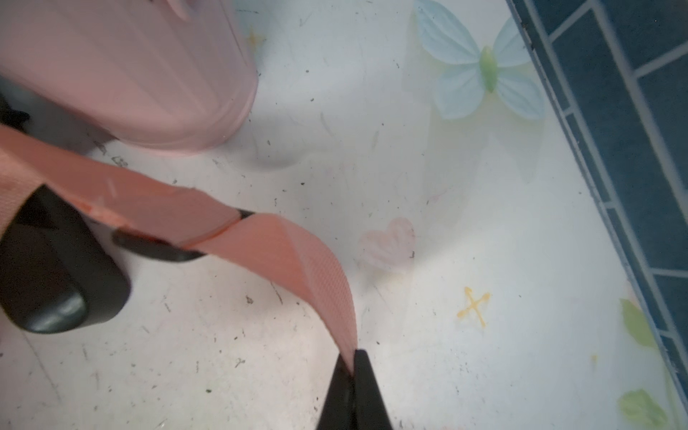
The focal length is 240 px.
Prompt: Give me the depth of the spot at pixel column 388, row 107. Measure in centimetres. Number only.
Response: 16.4

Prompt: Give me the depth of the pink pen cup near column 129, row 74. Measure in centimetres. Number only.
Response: 8.0

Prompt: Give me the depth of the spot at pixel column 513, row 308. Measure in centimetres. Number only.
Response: 16.5

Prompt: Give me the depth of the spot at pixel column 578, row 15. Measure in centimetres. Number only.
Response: 20.9

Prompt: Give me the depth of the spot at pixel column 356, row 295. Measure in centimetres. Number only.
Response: 14.9

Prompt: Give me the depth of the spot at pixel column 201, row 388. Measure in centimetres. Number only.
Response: 13.4

